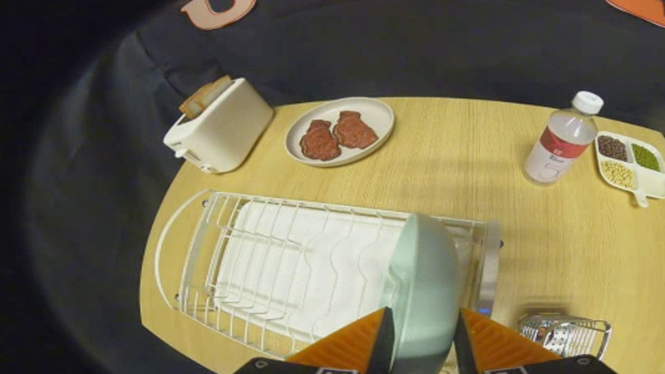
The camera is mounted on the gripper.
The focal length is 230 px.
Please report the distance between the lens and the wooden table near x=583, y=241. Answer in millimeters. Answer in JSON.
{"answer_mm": 172}
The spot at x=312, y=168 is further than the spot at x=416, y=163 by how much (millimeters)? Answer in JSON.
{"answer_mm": 63}
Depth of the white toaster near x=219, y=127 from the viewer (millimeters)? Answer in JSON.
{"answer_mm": 396}
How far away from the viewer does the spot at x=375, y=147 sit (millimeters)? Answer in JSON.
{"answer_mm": 356}
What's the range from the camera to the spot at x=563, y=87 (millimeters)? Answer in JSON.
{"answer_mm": 261}
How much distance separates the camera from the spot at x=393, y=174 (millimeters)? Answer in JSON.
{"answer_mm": 335}
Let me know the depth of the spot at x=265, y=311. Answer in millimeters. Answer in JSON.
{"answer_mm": 300}
